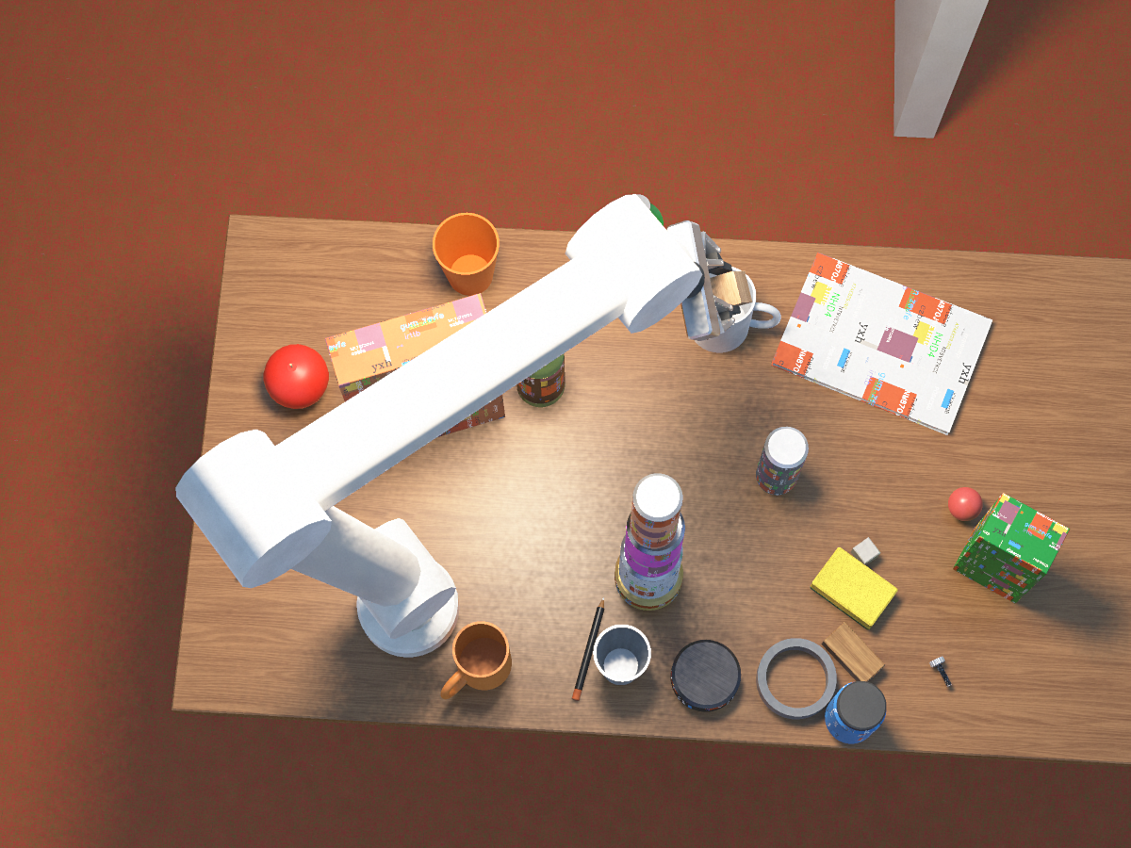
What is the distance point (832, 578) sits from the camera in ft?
7.900

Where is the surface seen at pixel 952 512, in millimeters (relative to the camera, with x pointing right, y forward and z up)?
(485, 2436, -110)

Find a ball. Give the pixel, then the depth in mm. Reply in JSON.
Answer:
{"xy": [965, 504], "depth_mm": 2422}

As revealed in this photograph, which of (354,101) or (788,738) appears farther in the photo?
(354,101)

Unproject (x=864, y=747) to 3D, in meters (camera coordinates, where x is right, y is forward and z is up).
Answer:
(0.366, 2.378, -0.396)

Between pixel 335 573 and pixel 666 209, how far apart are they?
163.1cm

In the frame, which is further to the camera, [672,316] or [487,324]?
[672,316]

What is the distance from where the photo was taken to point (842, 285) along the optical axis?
253.8 centimetres

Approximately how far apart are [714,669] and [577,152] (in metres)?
1.344

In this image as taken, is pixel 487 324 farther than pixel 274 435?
No

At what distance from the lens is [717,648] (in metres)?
2.379

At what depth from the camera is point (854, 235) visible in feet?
11.161

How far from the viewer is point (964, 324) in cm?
252.1

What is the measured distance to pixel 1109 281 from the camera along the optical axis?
2.551 metres

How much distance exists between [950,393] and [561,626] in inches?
22.92

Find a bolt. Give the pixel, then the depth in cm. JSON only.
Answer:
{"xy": [941, 669], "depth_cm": 239.2}

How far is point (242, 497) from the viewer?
5.501ft

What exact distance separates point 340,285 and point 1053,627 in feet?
3.321

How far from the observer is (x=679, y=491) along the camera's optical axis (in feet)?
6.757
